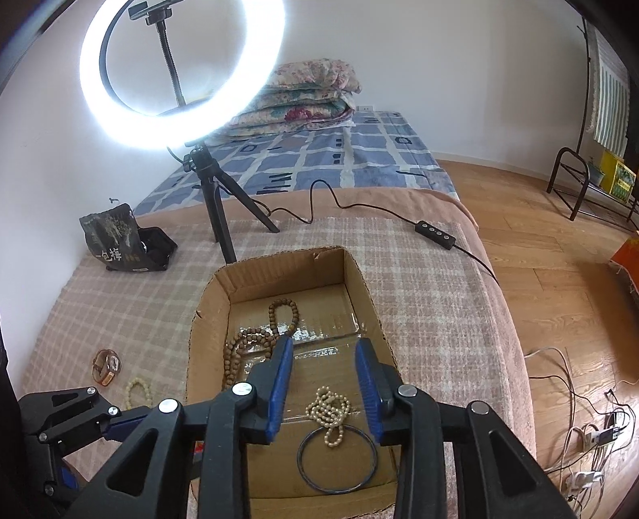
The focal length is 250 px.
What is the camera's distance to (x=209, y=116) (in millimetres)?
223

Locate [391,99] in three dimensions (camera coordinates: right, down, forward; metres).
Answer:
(0.420, -0.960, 1.212)

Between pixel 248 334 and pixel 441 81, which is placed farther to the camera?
pixel 441 81

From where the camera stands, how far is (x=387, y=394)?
0.243ft

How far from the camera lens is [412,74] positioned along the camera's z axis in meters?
1.068

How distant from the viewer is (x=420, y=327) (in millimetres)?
258

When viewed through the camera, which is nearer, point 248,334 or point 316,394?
point 316,394

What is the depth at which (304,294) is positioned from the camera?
1.010 ft

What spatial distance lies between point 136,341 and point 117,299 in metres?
0.138

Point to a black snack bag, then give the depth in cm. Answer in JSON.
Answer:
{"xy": [116, 239], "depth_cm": 36.1}

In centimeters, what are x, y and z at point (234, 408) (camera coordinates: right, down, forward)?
(-2.7, 4.7, 6.5)

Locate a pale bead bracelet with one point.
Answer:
[136,391]

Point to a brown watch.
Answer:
(106, 367)

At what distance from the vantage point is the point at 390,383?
3.17 inches

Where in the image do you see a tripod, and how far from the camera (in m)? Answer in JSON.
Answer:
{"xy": [213, 199], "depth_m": 0.303}

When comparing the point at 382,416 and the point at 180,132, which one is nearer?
the point at 382,416

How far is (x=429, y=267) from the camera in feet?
1.059

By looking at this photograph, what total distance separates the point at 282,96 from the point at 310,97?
0.119 meters

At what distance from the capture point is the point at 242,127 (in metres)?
0.965

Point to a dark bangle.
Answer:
(337,459)

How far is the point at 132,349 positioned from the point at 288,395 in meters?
0.255

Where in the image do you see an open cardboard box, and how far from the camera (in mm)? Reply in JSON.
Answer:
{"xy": [367, 296], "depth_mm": 231}

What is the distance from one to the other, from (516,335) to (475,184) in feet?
4.048
